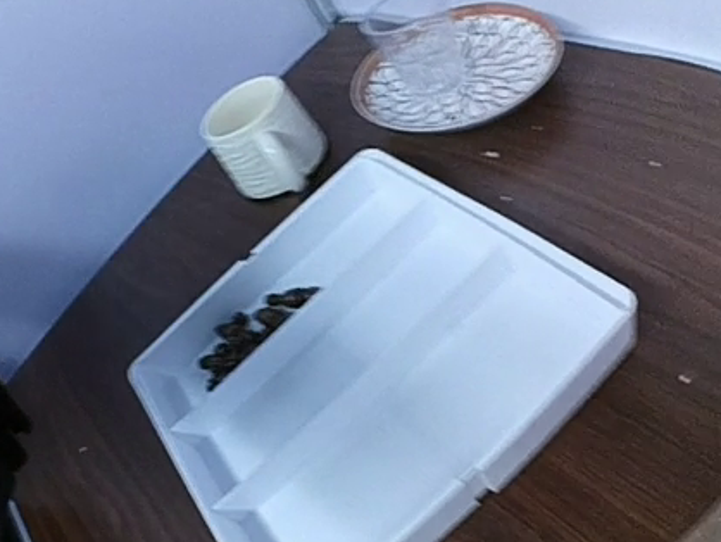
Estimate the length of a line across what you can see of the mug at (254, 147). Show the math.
Real size ≈ 9.7 cm
Edges: (225, 170), (305, 110)
Size in pixels = √((305 - 225)² + (170 - 110)²) = 100 px
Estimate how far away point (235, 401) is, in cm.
44.0
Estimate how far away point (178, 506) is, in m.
0.43
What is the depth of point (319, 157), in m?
0.56
